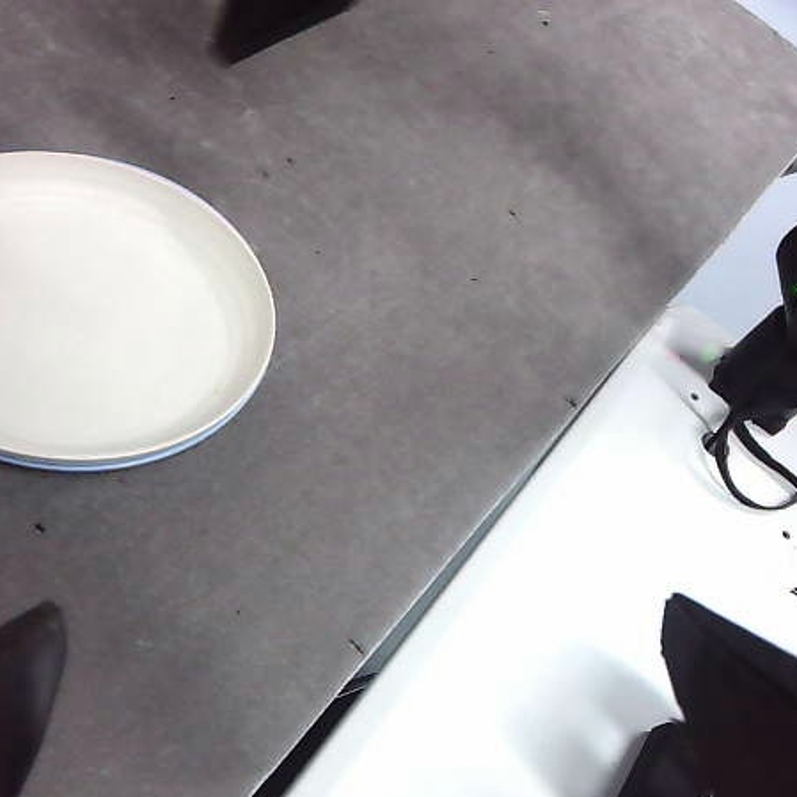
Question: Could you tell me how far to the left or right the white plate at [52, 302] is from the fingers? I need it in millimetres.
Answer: 169 millimetres left

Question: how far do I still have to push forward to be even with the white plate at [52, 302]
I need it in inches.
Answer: 12.8 inches

